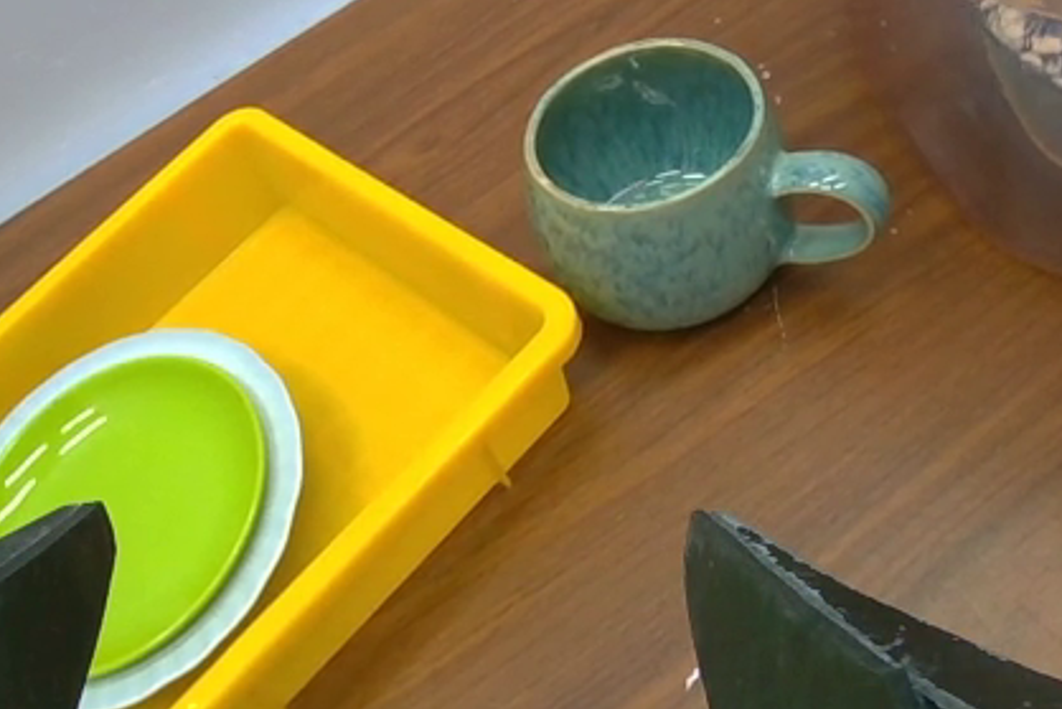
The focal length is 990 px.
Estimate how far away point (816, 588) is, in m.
0.109
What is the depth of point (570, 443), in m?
0.412
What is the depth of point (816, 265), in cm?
41.8
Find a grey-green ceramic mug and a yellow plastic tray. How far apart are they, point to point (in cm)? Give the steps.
Grey-green ceramic mug: pixel (661, 171), depth ≈ 44.1 cm
Yellow plastic tray: pixel (417, 349), depth ≈ 46.2 cm
Difference across the image ≈ 13.5 cm
Depth difference = 46.2 - 44.1 = 2.1 cm
Total distance = √(difference across the image² + depth difference²) = √(13.5² + 2.1²) = 13.7 cm
